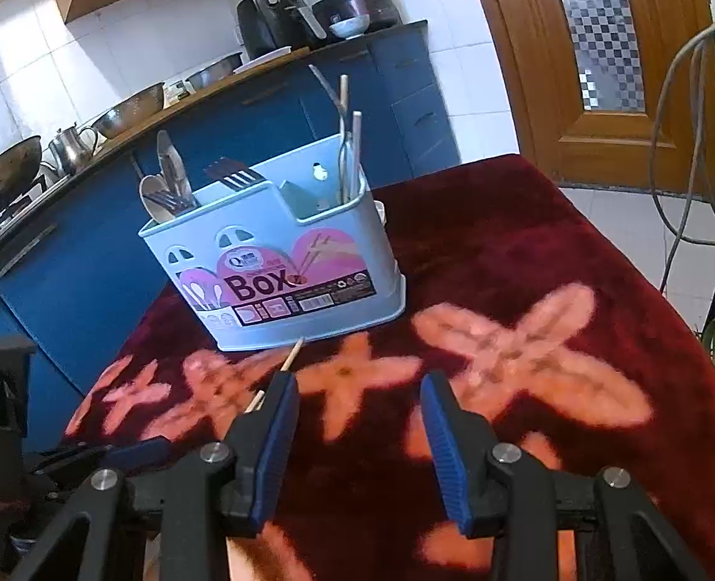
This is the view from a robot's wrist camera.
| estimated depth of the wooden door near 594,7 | 857 mm |
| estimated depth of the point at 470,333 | 264 mm |
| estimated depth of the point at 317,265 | 283 mm |
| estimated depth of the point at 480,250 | 340 mm |
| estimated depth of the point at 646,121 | 1007 mm |
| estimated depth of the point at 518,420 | 189 mm |
